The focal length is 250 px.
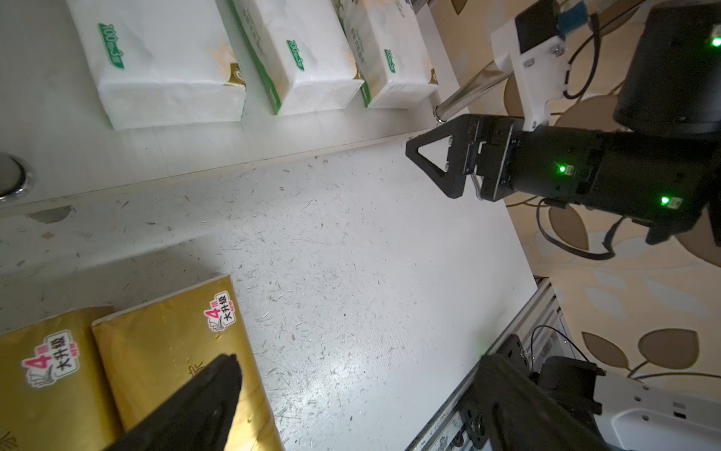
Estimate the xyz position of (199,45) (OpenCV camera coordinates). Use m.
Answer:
(-0.113, -0.119, 0.178)

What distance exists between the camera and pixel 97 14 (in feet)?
0.493

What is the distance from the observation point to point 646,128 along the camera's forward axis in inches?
6.51

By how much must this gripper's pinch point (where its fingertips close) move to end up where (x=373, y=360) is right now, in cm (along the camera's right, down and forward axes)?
(1.8, 11.5, 23.3)

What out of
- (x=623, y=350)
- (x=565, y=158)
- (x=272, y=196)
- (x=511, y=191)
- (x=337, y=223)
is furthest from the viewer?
(x=623, y=350)

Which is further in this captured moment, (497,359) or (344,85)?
(344,85)

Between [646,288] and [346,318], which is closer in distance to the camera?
[346,318]

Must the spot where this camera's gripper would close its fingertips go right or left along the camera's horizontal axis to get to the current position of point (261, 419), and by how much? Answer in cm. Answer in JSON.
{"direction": "left", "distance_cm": 7.5}

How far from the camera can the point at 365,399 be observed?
312mm

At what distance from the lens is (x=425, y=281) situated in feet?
1.327

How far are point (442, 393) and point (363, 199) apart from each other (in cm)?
29.4

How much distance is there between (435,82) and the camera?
0.323m

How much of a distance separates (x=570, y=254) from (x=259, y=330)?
661 millimetres

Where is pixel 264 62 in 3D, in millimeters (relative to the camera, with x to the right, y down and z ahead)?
(-89, -143, 236)

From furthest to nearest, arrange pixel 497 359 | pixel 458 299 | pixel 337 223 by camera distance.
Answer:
pixel 458 299, pixel 337 223, pixel 497 359

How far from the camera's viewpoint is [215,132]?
0.224 meters

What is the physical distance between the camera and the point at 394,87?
295mm

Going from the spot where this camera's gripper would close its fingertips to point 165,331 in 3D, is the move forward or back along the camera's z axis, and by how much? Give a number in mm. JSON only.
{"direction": "forward", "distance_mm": 78}

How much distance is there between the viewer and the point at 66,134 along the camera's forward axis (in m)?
0.174

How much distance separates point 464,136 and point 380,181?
0.193 m

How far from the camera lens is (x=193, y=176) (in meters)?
0.214

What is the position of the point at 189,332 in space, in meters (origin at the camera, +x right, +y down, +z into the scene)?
(-0.121, 0.071, 0.179)

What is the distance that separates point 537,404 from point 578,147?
0.656 ft

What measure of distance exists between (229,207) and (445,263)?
0.343m

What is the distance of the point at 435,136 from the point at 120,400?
0.299 metres

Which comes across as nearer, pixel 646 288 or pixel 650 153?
pixel 650 153

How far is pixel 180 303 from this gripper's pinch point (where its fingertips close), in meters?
0.155
